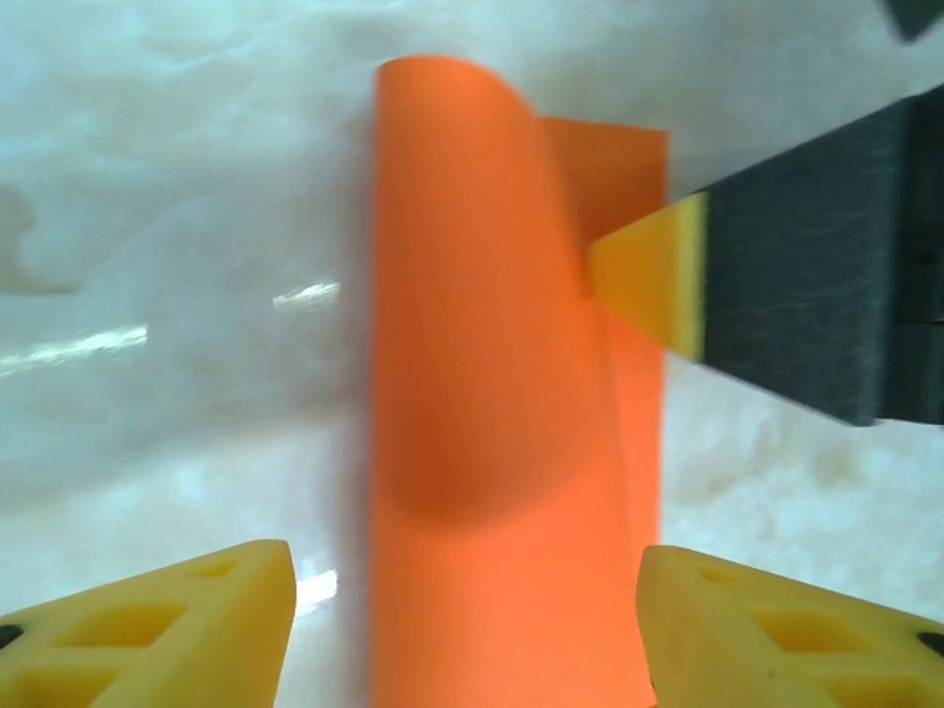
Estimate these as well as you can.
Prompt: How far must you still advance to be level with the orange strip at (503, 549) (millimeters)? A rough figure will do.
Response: about 31 mm

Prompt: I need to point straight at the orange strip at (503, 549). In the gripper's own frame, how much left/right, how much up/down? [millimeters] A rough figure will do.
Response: 8 mm to the right / 26 mm down

